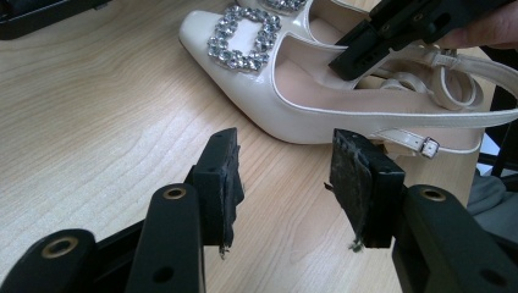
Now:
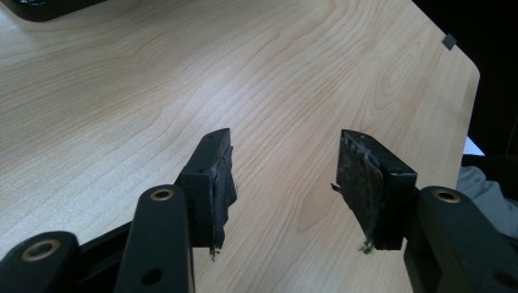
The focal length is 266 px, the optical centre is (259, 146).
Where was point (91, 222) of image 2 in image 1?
hidden
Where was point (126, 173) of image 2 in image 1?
[100, 208]
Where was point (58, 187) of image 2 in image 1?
[22, 227]
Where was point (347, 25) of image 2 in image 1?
hidden
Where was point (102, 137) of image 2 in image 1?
[74, 168]
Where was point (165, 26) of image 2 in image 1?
[148, 37]
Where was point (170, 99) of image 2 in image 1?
[151, 121]
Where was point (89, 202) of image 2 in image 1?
hidden
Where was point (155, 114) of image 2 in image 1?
[135, 138]
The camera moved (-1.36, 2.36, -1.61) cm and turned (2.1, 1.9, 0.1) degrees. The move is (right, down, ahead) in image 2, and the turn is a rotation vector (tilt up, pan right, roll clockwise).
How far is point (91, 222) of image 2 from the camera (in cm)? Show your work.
Same point in image 1: hidden, so can't triangulate
Estimated depth ~ 14.2 cm
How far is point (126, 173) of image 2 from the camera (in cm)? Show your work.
Same point in image 1: (100, 208)
Lens distortion: small
Without the rotation = (100, 208) rotated by (-2.1, -1.9, -0.1) degrees = (86, 220)
Parallax in y = 220 - 173 = 47 px
Pixels from centre = 220 - 146 = 74 px
Depth = (focal length * move down - pixels from centre * move ahead) / parallax = (266 * 2.36 - 74 * (-1.61)) / 47 = (627.76 - (-119.14)) / 47 = 746.9 / 47 = 15.9 cm
